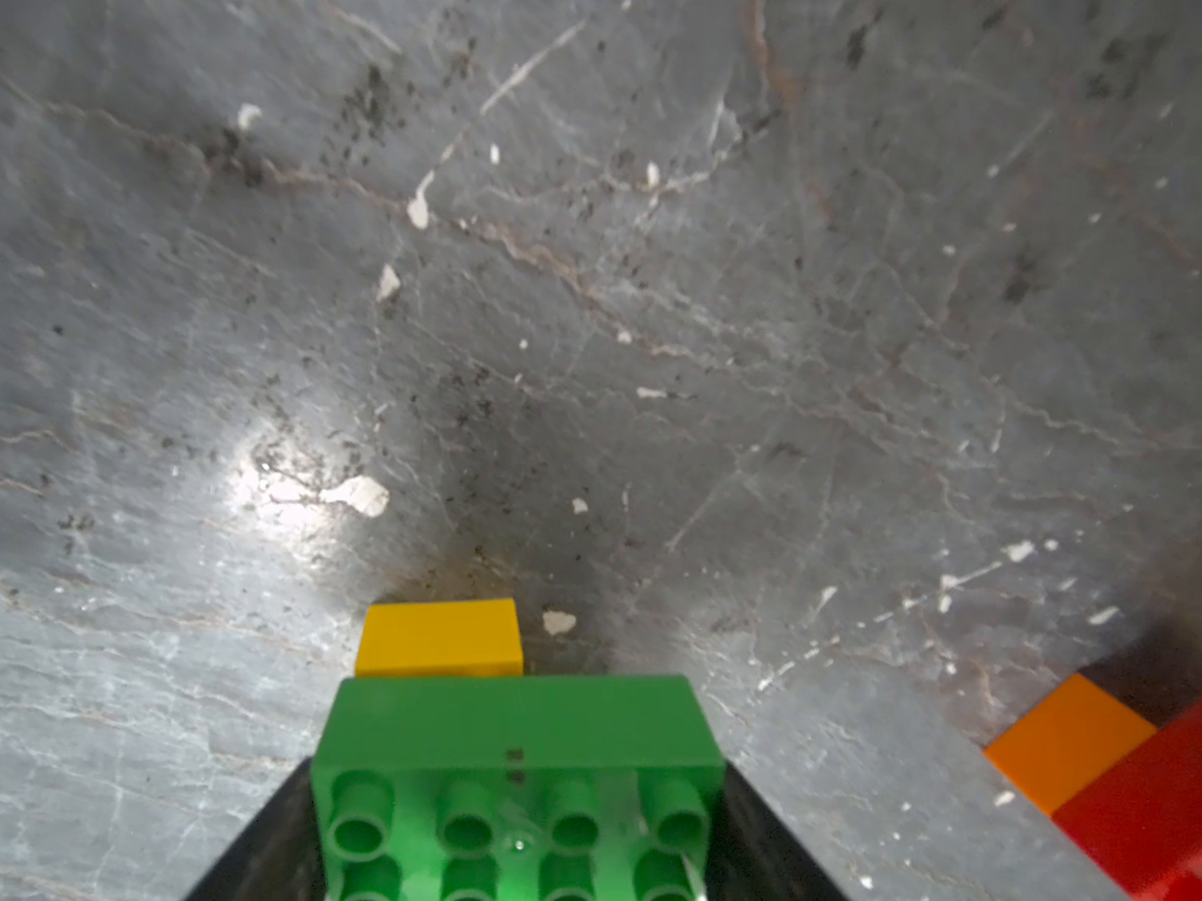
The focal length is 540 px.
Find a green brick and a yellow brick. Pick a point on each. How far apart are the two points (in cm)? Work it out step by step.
Green brick: pixel (514, 720), depth ≈ 9.8 cm
Yellow brick: pixel (439, 636), depth ≈ 11.2 cm
Gap in the image plane ≈ 1.9 cm
Depth gap = 11.2 - 9.8 = 1.4 cm
Straight-line distance = √(gap in the image plane² + depth gap²) = √(1.9² + 1.4²) = 2.4 cm
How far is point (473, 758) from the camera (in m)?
0.09
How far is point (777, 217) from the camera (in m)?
0.10
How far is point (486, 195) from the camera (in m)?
0.09
